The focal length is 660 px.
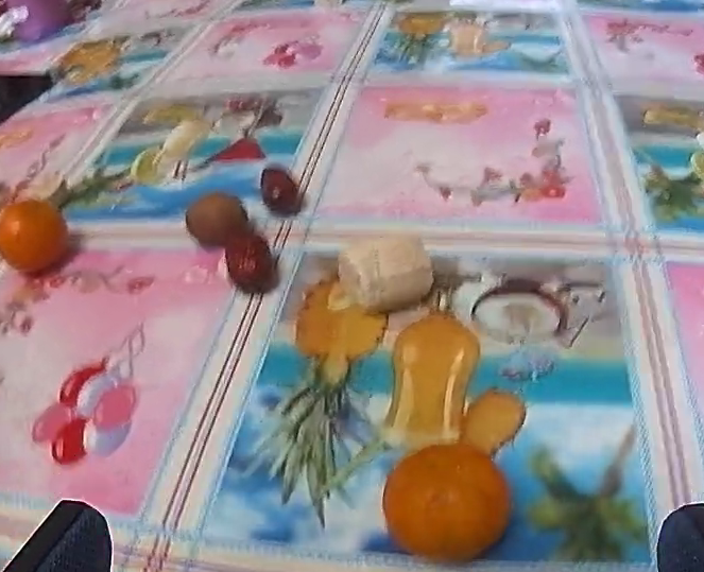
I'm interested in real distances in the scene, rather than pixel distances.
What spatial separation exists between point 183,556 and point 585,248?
0.600 feet

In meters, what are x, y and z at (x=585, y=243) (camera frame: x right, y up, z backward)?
(0.092, 0.017, -0.247)

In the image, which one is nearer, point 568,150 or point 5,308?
point 5,308

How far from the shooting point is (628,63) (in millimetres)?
375

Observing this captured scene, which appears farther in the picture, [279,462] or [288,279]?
[288,279]

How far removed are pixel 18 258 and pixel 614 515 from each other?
25.1 centimetres

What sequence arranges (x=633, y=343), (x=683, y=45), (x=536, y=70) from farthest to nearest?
1. (x=683, y=45)
2. (x=536, y=70)
3. (x=633, y=343)

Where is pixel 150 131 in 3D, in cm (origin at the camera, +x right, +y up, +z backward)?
(-11.8, 9.1, -36.4)

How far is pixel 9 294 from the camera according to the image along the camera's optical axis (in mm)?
267

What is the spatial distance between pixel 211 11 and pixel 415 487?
0.501 meters

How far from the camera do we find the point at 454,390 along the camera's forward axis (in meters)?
0.202

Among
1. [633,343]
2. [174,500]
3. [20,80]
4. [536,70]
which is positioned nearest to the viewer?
[174,500]

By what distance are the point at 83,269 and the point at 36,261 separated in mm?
22

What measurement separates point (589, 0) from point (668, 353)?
38.0 centimetres

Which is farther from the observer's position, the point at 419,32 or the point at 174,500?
the point at 419,32

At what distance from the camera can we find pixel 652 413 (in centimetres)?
18.4

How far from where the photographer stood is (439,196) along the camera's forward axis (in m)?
0.281

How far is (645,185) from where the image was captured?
0.896ft

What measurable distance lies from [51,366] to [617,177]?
0.253 m

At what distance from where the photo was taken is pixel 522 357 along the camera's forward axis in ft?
0.682

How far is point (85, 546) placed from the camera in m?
0.096

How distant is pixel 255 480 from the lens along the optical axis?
0.184 metres

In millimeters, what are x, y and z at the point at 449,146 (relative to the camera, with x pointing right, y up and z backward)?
(47, 68, -311)
